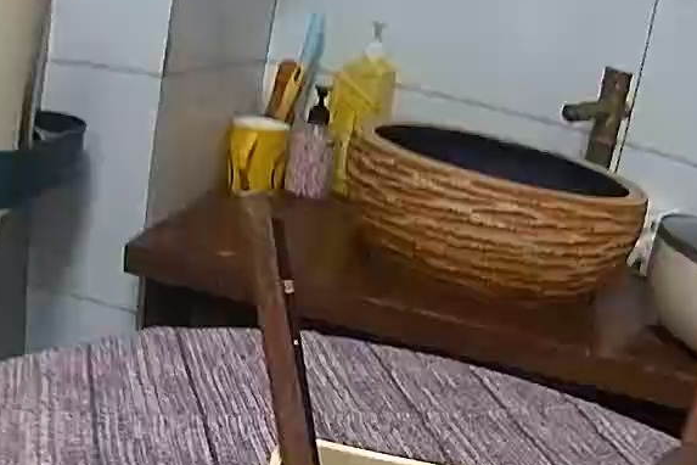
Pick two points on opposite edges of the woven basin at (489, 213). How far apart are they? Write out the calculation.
Physical size: about 33.6 cm
Opposite edges: (348, 177), (628, 251)
Size in the image = sqrt((628 - 348)^2 + (251 - 177)^2) = 290 px
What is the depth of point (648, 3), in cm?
100.2
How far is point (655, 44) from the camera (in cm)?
102.4
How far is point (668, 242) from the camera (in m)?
0.785
